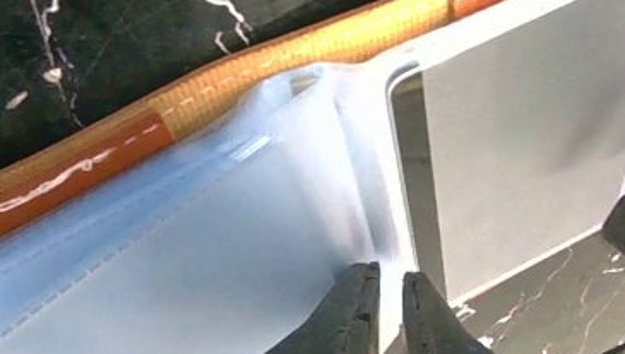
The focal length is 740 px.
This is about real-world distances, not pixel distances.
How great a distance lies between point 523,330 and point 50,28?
0.206 meters

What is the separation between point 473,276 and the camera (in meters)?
0.172

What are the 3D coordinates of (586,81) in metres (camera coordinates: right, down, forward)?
(0.051, -0.018, 0.132)

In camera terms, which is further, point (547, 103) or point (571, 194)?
point (571, 194)

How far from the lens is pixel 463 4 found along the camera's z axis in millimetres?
108

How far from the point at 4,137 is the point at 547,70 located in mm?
85

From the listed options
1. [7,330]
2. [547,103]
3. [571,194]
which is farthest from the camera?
[571,194]

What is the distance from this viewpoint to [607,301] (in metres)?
0.274

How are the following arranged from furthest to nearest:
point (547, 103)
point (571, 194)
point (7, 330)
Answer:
point (571, 194) > point (547, 103) > point (7, 330)

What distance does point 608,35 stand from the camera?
124 millimetres

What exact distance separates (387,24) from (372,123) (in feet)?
0.056

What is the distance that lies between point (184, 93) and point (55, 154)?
18 millimetres

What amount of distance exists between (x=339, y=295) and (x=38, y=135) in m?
0.054

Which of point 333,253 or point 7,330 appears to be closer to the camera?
point 7,330

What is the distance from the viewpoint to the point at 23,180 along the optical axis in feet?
0.326

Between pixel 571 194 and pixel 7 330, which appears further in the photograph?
pixel 571 194

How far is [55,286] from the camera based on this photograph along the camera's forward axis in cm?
10.9

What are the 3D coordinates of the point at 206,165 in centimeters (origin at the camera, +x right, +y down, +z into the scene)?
(-1.4, -0.2, 10.7)

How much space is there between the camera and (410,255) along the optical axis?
0.151 m

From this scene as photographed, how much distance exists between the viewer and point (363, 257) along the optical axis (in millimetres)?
143

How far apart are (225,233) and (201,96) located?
0.077 ft

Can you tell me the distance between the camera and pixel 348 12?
0.340ft

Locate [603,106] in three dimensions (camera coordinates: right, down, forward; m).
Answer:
(0.058, -0.014, 0.142)
